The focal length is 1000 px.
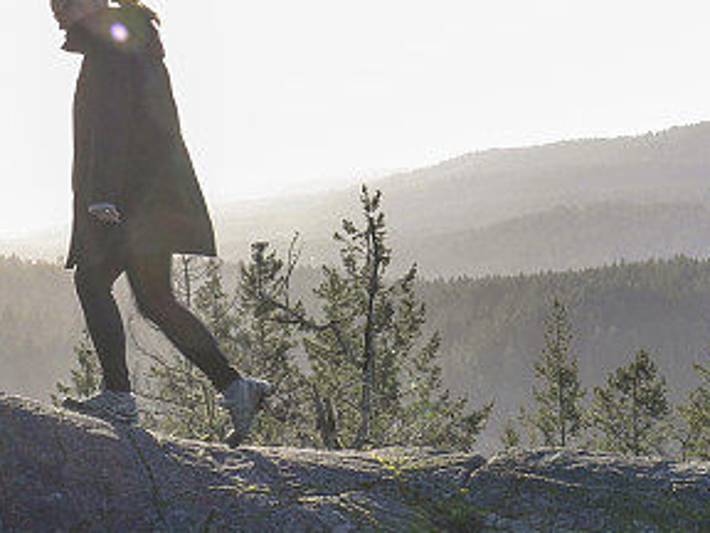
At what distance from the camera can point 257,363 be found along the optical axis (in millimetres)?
37043

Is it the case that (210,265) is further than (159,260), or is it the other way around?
(210,265)

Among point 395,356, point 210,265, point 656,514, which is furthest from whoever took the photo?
point 210,265

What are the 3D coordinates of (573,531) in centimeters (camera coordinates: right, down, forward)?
(118, 143, 518)

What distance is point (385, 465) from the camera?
20.0ft

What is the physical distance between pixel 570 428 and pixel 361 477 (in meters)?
34.8

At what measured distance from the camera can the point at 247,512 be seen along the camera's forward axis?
17.3ft

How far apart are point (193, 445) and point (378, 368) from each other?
26.0 m

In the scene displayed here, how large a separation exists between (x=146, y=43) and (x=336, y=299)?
26042mm

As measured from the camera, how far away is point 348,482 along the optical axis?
5796mm

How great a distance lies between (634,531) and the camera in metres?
5.12

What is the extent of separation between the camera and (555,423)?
3937 cm

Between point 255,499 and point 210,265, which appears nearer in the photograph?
point 255,499

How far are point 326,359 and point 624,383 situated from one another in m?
12.5

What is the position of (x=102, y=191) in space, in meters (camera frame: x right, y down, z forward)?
(-1.61, -0.47, 6.70)

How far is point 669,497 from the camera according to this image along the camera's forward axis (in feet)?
17.5

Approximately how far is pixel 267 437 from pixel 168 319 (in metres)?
28.6

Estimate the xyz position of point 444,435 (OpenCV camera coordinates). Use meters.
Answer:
(3.29, 6.12, 35.37)

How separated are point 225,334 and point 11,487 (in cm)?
3456

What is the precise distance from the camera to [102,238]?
6881 mm

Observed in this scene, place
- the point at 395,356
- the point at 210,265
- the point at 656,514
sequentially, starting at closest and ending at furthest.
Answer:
the point at 656,514 < the point at 395,356 < the point at 210,265

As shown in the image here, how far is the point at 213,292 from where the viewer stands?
136ft

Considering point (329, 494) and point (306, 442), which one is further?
point (306, 442)
